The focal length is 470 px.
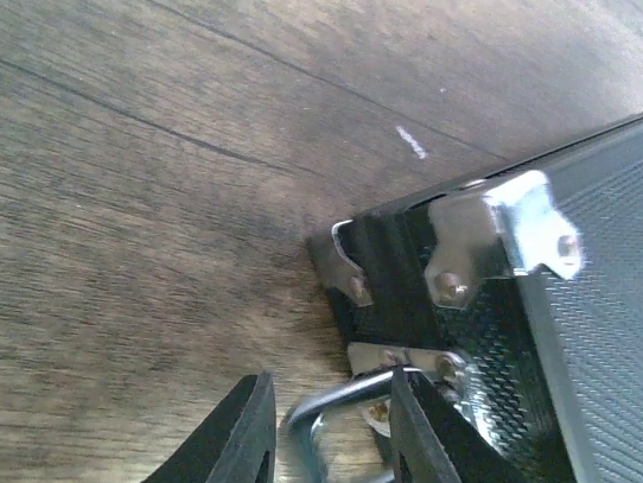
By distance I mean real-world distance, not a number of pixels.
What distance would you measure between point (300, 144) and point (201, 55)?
3.5 cm

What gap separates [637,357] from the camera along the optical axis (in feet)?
0.331

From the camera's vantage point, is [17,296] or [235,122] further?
[235,122]

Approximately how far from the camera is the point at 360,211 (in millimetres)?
143

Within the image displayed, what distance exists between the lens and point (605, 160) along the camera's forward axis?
0.103 meters

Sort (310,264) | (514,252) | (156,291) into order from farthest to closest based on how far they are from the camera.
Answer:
(310,264)
(156,291)
(514,252)

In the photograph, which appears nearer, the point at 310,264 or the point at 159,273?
the point at 159,273

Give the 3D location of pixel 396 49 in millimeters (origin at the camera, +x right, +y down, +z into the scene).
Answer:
(26, -67, 160)

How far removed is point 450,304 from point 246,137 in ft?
0.229

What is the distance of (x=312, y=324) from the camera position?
0.423 ft

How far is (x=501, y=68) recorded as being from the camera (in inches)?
7.59

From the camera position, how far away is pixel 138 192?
108 mm

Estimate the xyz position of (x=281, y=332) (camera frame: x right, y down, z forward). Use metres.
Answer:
(-0.010, 0.024, 0.124)

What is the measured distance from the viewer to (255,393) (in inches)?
3.26

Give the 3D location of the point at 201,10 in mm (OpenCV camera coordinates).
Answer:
(-32, -62, 122)

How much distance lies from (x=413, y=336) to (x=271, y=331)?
1.53 inches

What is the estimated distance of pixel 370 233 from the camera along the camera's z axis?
0.105 m

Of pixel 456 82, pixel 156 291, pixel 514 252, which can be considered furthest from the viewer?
pixel 456 82

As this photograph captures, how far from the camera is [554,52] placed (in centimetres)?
21.9

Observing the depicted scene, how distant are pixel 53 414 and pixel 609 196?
12.7cm

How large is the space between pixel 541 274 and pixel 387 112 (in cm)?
8.9

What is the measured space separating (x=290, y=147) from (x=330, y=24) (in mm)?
46
